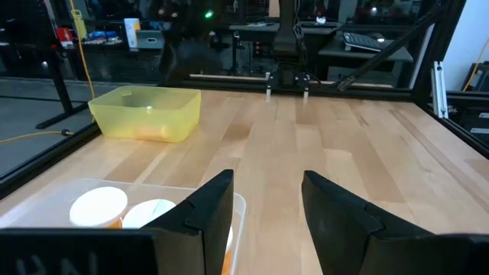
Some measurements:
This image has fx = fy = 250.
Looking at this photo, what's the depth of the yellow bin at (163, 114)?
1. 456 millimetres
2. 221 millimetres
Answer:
1
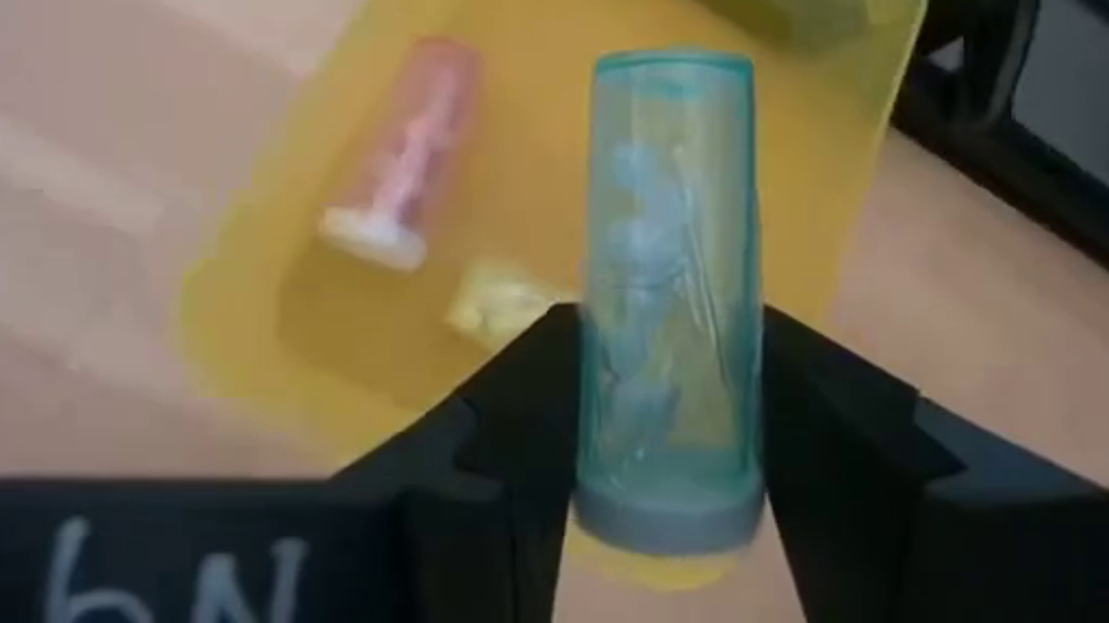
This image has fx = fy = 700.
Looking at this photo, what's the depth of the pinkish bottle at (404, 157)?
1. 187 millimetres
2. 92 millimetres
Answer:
1
